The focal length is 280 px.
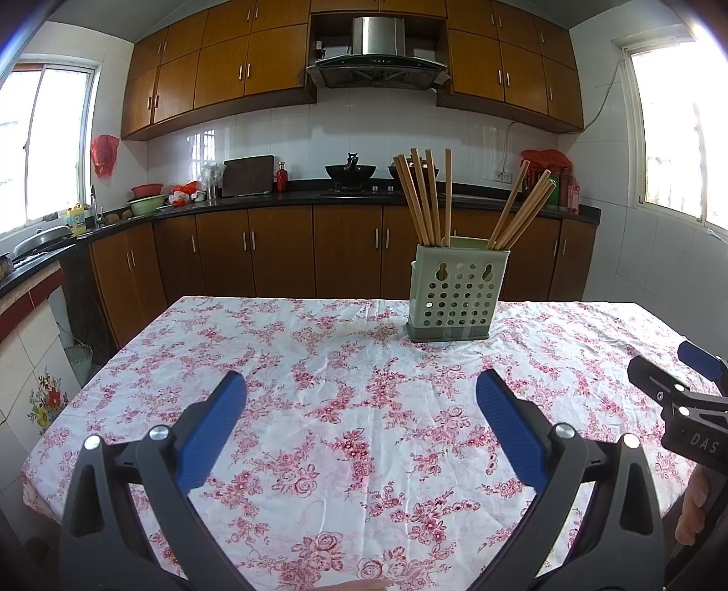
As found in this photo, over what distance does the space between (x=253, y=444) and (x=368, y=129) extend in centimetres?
203.7

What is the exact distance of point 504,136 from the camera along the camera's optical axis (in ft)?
5.64

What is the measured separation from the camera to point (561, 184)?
1594mm

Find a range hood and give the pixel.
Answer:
[377, 49]

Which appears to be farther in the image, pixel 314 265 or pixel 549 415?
pixel 314 265

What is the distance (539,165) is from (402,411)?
2.15 metres

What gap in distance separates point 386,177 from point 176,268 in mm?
1595

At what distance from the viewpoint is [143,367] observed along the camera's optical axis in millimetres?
296

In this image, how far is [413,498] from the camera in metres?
0.18

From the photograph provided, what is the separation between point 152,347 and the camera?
0.34 m

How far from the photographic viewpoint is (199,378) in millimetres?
296

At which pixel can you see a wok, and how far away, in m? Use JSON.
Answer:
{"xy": [350, 171], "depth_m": 1.488}

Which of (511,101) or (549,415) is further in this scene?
(511,101)

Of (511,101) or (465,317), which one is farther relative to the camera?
(511,101)

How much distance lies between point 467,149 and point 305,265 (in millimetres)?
1465

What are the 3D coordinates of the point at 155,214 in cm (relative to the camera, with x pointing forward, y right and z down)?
(147.8, -142.0, -56.8)

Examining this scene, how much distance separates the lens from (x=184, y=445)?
61 millimetres

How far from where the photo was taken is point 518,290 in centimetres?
161.3

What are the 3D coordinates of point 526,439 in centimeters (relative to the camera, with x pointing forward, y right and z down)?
(6.9, 5.2, 4.5)
